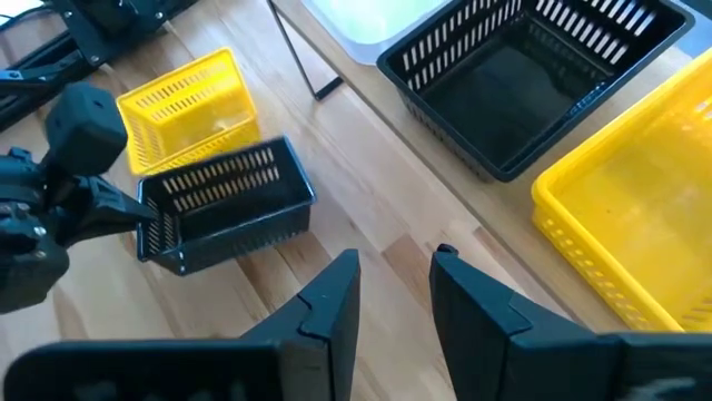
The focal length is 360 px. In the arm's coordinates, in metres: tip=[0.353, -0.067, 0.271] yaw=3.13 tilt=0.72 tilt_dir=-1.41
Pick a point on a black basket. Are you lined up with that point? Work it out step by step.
Black basket: pixel (230, 202)
Spot straight below the gripper: (415, 313)
Gap right in the picture ≈ -0.192 m
Gap up in the picture ≈ 0.115 m
Picture right, in the arm's axes = (cos(yaw), sin(yaw)) = (cos(3.13), sin(3.13)) = (-1.000, 0.012)
Picture up, in the arm's axes = (-sin(yaw), cos(yaw)) = (-0.012, -1.000)
Move = gap right · picture right + gap up · picture up = -0.192 · (-1.000, 0.012) + 0.115 · (-0.012, -1.000) = (0.191, -0.117) m
Target = tip + move = (0.353, -0.067) + (0.191, -0.117) = (0.544, -0.184) m
Distance to move = √(0.191² + (-0.117)²) = 0.224 m
Lined up (within 0.02 m)? 0.224 ≥ 0.02, so no
